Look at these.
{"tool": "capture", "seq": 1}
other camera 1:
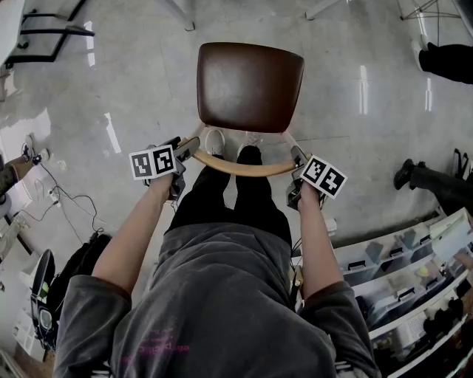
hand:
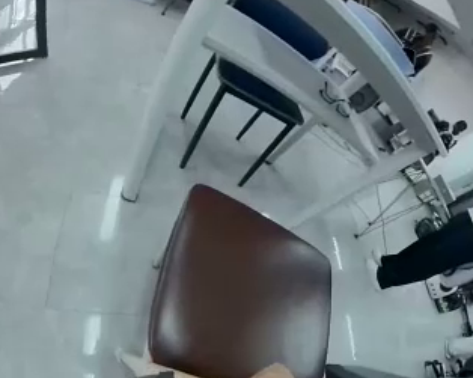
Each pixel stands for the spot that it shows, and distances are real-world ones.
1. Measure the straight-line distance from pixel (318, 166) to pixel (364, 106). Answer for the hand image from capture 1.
108.1 centimetres.
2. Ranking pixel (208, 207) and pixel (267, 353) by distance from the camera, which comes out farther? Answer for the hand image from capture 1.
Pixel (208, 207).
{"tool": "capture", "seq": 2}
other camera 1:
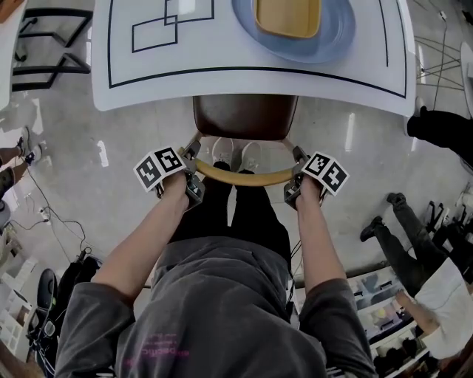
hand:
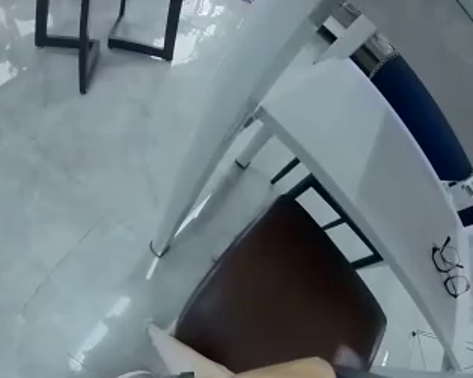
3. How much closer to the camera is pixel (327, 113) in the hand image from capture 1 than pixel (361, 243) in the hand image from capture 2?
48.6 centimetres.
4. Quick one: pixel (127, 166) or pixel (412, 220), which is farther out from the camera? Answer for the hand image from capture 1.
Pixel (412, 220).
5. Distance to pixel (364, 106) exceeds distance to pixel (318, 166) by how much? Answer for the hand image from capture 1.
46.4 centimetres.
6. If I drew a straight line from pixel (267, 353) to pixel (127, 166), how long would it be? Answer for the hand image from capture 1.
81.8 centimetres.
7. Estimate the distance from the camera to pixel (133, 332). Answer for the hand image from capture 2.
53.7 centimetres.
